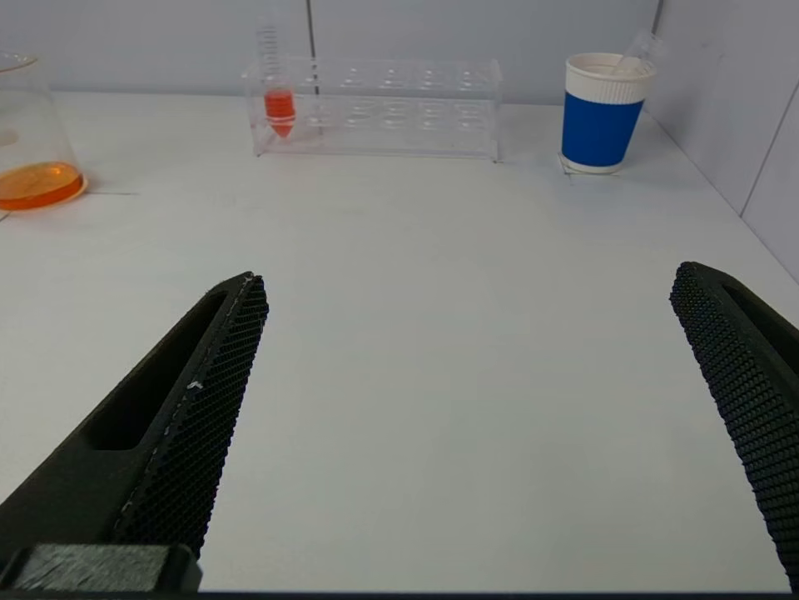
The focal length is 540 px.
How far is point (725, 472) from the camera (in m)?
0.253
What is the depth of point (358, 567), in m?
0.215
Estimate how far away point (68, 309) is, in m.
0.337
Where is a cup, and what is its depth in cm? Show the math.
Pixel: (602, 92)
Edge pixels: (604, 172), (611, 53)
Size in pixels = sqrt((611 - 604)**2 + (172 - 53)**2) = 119 px
Actual size ~ 10.8 cm
Distance = focal length * actual size / size in pixels = 540 * 10.8 / 119 = 49.0 cm
